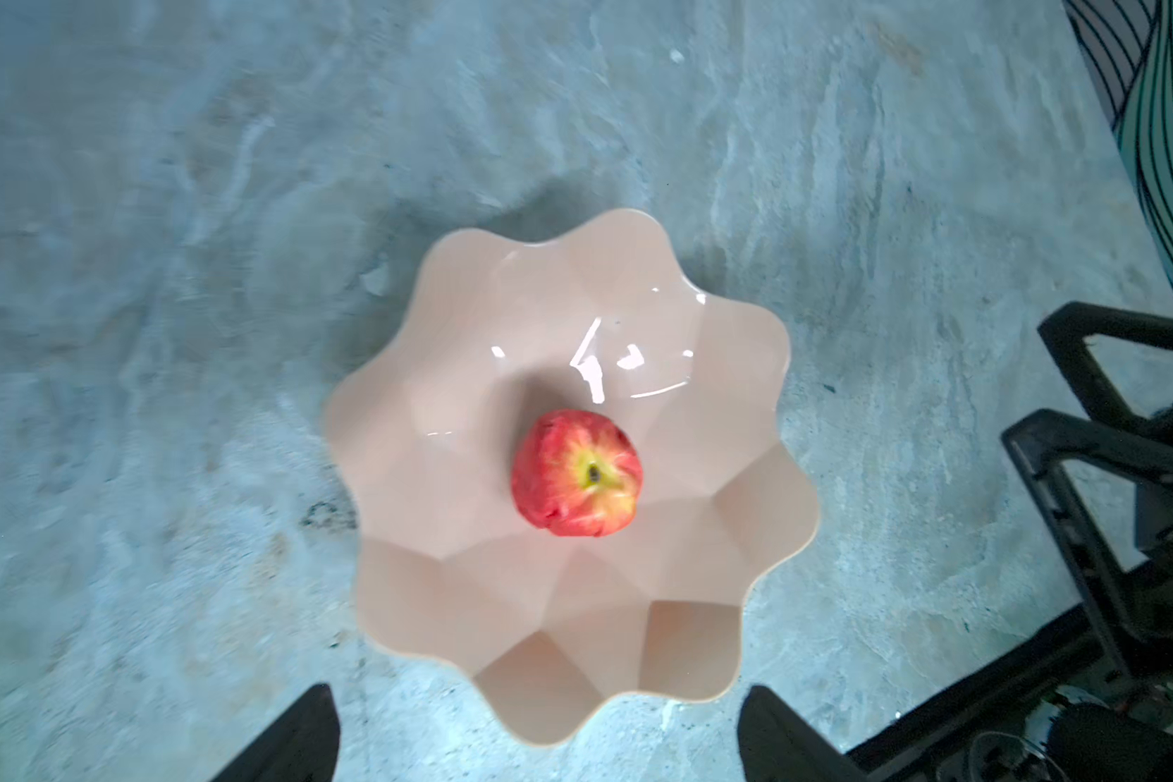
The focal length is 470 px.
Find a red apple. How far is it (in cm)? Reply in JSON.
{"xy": [576, 462], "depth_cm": 23.2}
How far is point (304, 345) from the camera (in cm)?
28.5
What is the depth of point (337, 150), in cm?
29.1
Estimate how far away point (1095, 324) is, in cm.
19.8
